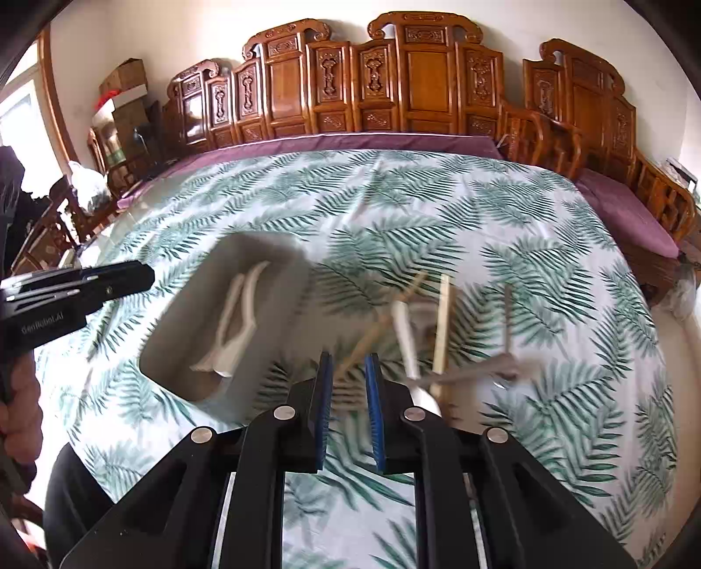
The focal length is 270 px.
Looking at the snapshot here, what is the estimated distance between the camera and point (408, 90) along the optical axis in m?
0.930

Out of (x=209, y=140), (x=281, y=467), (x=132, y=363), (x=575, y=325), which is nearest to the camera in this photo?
(x=281, y=467)

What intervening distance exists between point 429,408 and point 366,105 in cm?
128.0

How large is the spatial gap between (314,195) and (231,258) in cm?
21.0

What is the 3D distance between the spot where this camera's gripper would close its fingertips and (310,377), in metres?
0.121

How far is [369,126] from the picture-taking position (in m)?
1.092

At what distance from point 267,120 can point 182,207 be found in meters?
0.975

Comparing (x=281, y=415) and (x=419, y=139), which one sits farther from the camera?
(x=419, y=139)

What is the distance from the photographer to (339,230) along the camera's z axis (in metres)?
0.381

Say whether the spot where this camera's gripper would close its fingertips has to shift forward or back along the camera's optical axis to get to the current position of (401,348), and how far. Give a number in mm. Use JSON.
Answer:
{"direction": "forward", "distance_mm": 118}

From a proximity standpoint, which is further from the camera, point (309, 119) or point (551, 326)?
point (309, 119)

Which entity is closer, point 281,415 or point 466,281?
point 281,415

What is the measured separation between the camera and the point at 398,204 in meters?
0.411

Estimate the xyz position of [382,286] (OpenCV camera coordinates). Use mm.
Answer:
(38, -10, 300)

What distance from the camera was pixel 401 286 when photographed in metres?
0.297

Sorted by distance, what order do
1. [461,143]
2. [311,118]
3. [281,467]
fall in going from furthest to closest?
[311,118], [461,143], [281,467]

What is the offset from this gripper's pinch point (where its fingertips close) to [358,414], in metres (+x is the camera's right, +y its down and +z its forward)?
(0.007, 0.063, 0.081)

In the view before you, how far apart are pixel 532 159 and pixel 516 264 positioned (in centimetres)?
53.1

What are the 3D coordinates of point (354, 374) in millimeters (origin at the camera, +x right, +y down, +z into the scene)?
(5, 71, 235)

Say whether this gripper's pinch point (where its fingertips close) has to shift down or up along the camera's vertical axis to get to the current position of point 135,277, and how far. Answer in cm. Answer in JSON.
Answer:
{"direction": "up", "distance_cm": 4.8}

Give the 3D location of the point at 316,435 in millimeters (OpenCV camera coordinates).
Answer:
(-10, 42, 73)

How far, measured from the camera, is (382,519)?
14.8cm

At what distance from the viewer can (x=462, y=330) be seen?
0.250 metres

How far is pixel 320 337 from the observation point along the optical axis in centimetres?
26.5

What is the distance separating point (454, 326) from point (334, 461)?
0.555 feet

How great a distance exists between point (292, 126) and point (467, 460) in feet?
4.871

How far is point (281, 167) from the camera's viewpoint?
587 millimetres
